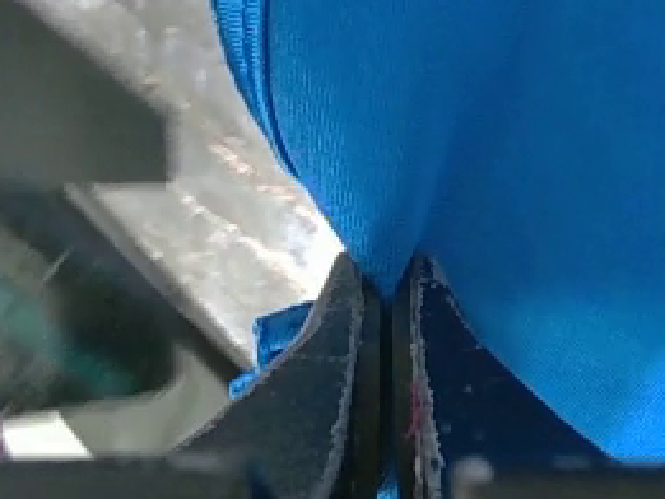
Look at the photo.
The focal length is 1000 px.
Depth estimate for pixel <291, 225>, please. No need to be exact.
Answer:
It's roughly 27 cm from the lens.
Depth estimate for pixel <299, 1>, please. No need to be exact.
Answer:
It's roughly 14 cm from the lens.
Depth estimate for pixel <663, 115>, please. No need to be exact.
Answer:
It's roughly 16 cm from the lens.
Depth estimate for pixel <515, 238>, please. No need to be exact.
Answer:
It's roughly 17 cm from the lens.
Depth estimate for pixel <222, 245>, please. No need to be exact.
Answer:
It's roughly 30 cm from the lens.
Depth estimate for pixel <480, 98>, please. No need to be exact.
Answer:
It's roughly 15 cm from the lens.
